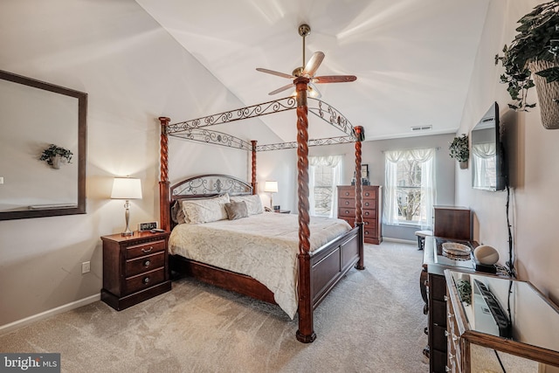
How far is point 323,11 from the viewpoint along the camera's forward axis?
2.71 metres

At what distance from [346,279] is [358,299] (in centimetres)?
57

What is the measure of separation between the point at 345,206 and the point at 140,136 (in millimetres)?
4509

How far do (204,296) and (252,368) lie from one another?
141 cm

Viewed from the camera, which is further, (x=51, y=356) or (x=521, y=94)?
(x=51, y=356)

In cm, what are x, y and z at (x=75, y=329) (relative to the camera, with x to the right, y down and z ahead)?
(-203, 143, 238)

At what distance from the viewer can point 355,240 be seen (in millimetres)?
3896

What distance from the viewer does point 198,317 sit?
2588 mm

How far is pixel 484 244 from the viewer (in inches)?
95.0

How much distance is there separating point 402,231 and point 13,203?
6.60 meters

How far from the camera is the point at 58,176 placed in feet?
8.70

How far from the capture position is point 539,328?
95 cm

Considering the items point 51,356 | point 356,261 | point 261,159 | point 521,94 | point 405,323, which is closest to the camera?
point 521,94

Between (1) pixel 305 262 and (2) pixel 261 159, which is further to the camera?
(2) pixel 261 159

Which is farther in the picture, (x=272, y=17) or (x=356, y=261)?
(x=356, y=261)

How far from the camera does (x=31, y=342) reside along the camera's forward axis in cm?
219

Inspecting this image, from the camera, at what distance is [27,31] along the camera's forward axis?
2445mm

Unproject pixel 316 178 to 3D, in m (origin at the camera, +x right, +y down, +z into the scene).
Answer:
(1.06, -0.22, 6.82)

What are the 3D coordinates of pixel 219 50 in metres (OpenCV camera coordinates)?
(-0.96, -2.19, 3.84)

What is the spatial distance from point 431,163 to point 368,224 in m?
1.95

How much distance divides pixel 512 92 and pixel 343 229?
8.73ft

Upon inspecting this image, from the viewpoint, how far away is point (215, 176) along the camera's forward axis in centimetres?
461

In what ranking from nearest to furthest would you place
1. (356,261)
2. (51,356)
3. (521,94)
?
(521,94)
(51,356)
(356,261)
